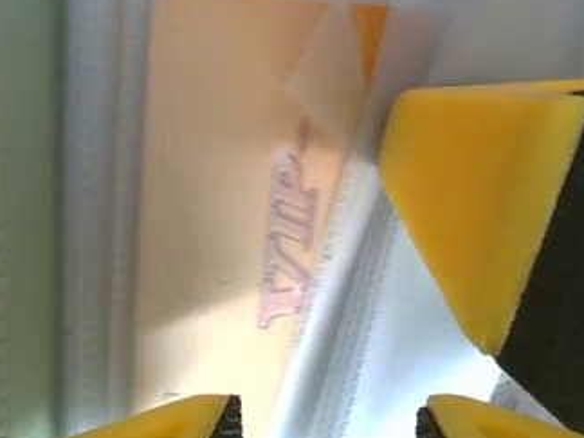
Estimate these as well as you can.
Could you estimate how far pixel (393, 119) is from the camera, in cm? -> Roughly 11.3 cm
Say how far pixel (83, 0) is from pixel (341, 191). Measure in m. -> Roughly 0.058 m
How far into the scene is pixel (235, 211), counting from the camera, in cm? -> Roughly 11.4 cm
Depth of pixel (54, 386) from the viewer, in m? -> Roughly 0.105 m
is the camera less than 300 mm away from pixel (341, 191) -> Yes
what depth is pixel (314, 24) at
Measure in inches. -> Roughly 4.4 in
